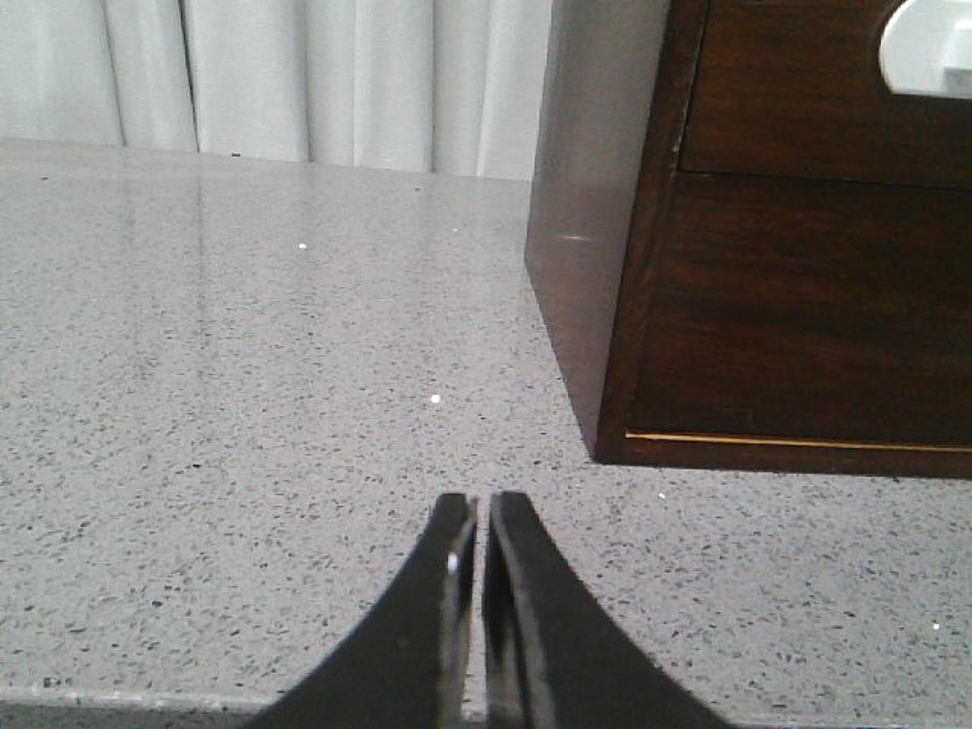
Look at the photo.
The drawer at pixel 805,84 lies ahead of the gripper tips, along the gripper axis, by 0.153 metres.
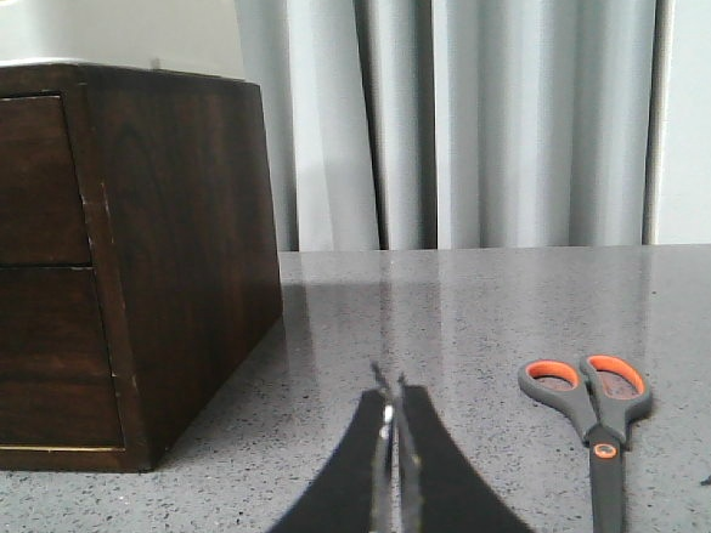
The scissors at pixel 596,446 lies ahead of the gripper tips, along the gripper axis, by 0.158 metres.
